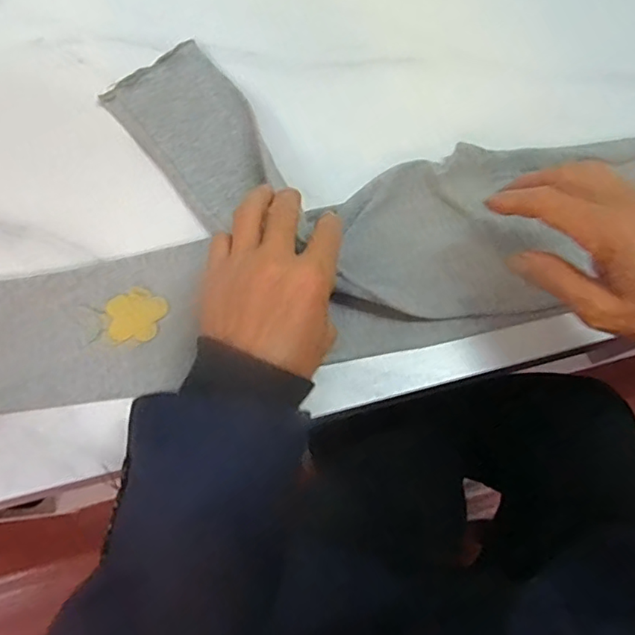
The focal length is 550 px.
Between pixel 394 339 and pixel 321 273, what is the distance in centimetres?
10.4

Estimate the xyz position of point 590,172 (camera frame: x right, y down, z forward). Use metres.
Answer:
(0.162, -0.087, 0.316)

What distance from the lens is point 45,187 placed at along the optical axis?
41.0cm

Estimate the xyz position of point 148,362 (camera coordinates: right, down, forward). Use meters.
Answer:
(-0.113, 0.028, 0.370)

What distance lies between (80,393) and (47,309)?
64mm

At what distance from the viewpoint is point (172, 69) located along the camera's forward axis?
0.434 meters

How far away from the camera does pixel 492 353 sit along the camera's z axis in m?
0.390

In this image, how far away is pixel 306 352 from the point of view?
0.982 feet

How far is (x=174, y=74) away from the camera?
434mm

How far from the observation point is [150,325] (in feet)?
1.236

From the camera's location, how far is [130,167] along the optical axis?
0.417 m

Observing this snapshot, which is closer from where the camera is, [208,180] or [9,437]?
[9,437]

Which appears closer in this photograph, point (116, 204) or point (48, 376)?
point (48, 376)

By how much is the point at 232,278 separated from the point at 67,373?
142mm

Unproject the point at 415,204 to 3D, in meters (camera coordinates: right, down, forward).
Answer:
(0.073, -0.086, 0.399)

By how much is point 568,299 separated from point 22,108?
428 millimetres

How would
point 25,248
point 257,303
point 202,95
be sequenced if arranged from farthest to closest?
point 202,95
point 25,248
point 257,303

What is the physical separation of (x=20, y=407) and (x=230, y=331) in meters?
0.164

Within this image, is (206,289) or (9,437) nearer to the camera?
(206,289)

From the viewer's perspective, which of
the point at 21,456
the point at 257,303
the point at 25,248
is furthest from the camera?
the point at 25,248

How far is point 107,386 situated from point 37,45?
11.76 inches

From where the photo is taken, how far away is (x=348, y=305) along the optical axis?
1.271ft

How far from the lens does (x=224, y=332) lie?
30.0cm
